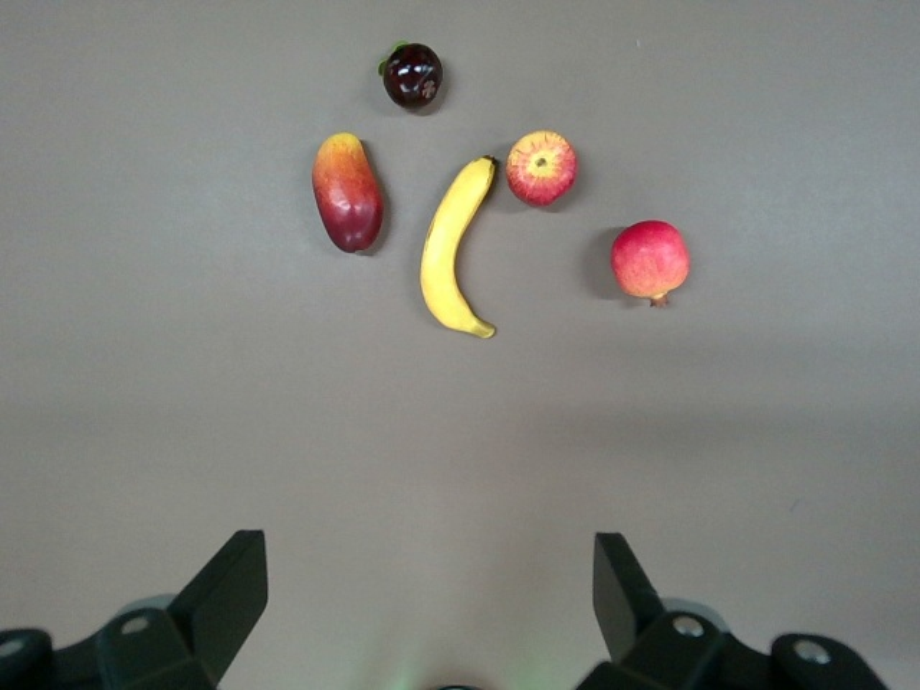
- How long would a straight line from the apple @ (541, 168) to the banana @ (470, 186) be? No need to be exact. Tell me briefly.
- Around 3 inches, point to point.
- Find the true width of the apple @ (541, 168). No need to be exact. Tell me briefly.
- That'd be about 3 inches.
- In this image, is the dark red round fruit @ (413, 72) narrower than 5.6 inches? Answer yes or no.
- Yes.
